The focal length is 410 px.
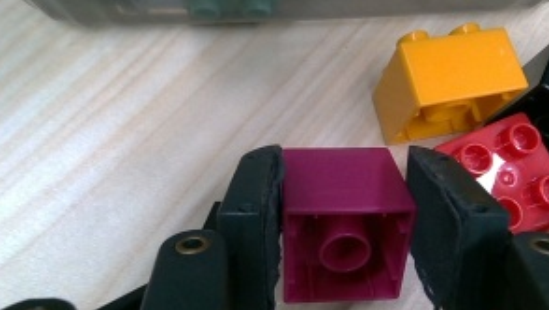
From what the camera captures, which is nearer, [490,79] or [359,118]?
[490,79]

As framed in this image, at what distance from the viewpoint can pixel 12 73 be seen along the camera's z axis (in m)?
0.138

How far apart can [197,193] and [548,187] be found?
0.101m

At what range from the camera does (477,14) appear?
0.143 m

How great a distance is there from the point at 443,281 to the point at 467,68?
59mm

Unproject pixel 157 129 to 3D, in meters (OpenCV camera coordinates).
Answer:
(-0.037, -0.008, 0.132)

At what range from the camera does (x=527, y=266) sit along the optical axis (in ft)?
0.195

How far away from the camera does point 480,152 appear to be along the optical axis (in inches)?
4.23

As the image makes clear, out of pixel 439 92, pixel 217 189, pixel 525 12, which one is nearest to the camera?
pixel 439 92

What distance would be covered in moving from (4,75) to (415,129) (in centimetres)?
13.3

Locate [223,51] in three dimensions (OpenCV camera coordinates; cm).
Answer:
(-1.7, -3.5, 14.1)

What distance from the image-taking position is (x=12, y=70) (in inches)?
5.47

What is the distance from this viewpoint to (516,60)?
10.5cm

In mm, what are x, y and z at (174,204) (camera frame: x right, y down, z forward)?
(-30, 15, 125)

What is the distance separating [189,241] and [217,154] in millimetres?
59

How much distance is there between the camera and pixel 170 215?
124mm

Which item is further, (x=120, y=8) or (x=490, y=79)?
(x=120, y=8)

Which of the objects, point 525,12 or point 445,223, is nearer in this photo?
point 445,223

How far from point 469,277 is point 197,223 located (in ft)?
0.259

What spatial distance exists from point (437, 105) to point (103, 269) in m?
0.104

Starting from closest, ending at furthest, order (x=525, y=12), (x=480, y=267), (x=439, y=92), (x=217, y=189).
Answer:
1. (x=480, y=267)
2. (x=439, y=92)
3. (x=217, y=189)
4. (x=525, y=12)

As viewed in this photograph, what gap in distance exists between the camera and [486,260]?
69 millimetres

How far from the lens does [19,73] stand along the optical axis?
0.138m
